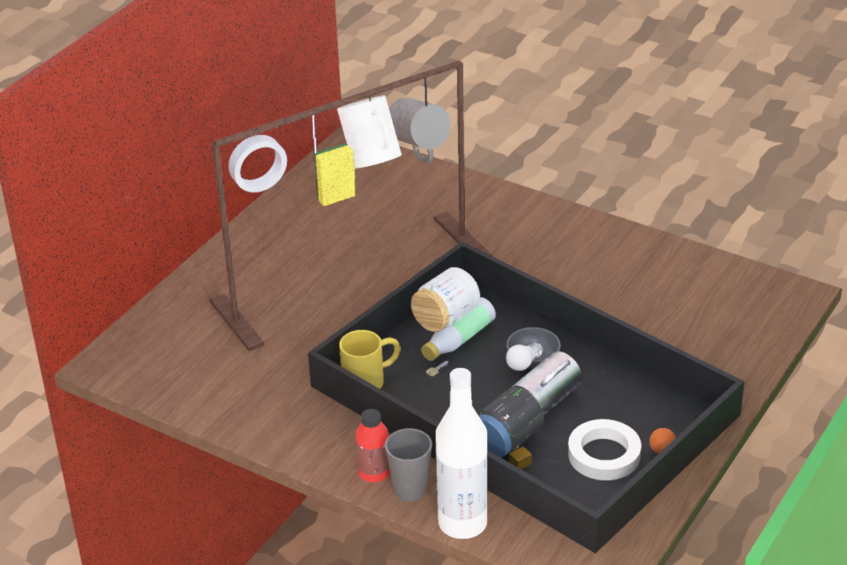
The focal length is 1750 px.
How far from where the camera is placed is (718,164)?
5.001 m

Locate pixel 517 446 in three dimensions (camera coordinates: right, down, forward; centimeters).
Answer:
(15.0, 26.1, 279.1)

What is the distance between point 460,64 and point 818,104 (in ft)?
8.075

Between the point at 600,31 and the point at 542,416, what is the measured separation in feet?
9.824

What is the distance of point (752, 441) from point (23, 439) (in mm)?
1727

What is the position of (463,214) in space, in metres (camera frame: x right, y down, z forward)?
(0.075, -0.125, 3.247)

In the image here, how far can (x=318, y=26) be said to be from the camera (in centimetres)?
340.6

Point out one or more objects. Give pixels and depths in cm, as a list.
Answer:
- cup [408, 463]: 268.6 cm
- mug [366, 355]: 289.8 cm

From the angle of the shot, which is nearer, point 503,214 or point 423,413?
point 423,413

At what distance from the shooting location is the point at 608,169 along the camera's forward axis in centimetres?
499.8

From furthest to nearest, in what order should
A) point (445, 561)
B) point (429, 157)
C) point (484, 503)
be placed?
point (445, 561) > point (429, 157) > point (484, 503)

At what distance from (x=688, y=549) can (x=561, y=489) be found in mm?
1171

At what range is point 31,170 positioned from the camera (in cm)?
279.0

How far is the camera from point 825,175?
494.7 centimetres

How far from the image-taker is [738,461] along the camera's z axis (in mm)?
4055

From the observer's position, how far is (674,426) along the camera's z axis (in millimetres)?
2867

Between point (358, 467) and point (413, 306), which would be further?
point (413, 306)

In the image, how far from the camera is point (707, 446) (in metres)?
2.830
